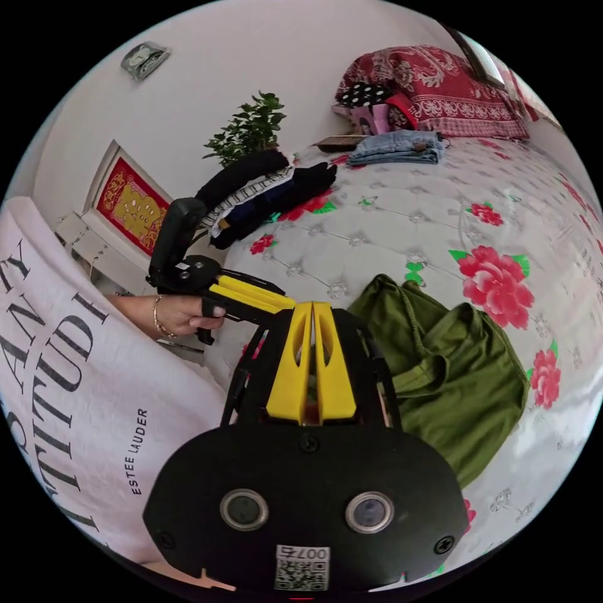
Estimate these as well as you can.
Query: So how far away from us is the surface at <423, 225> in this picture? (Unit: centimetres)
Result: roughly 35.4 cm
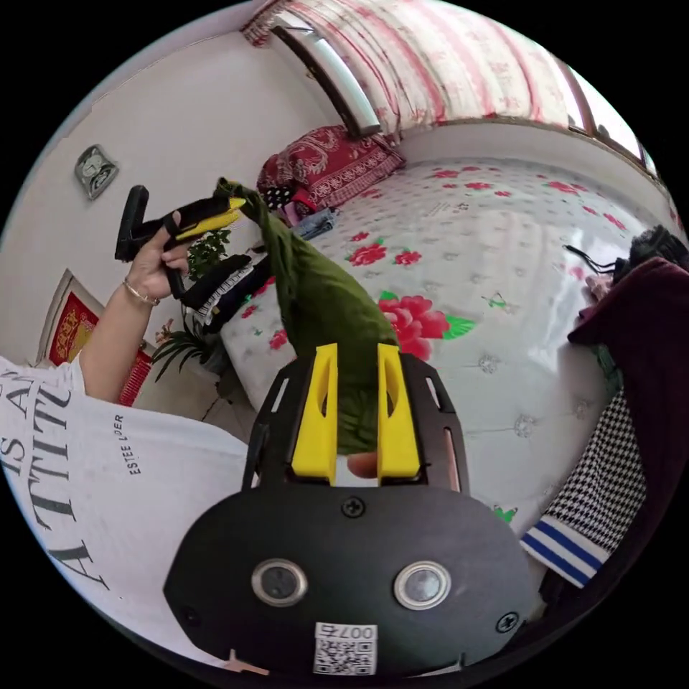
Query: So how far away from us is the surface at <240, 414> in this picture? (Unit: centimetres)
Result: roughly 188.8 cm
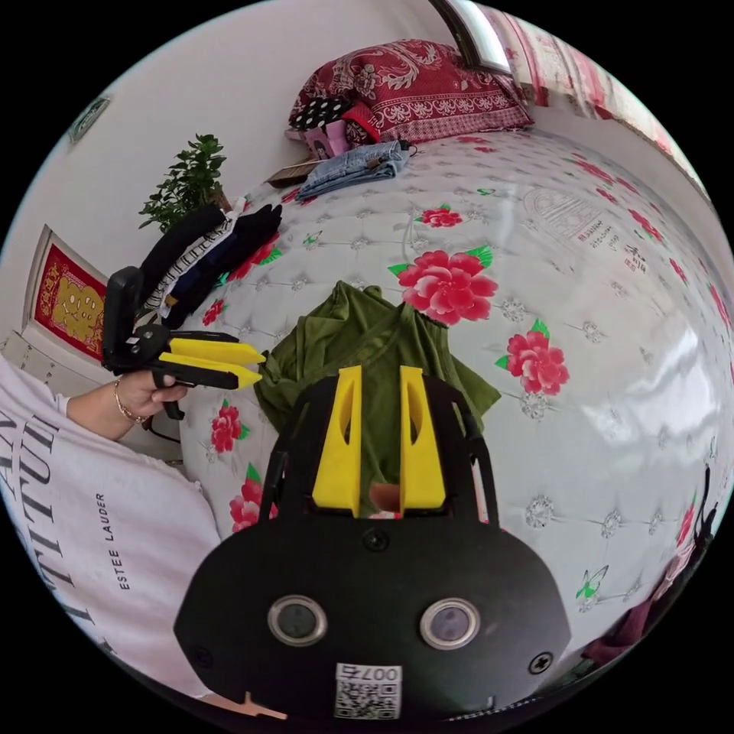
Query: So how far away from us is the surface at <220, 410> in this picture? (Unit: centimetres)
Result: roughly 43.2 cm
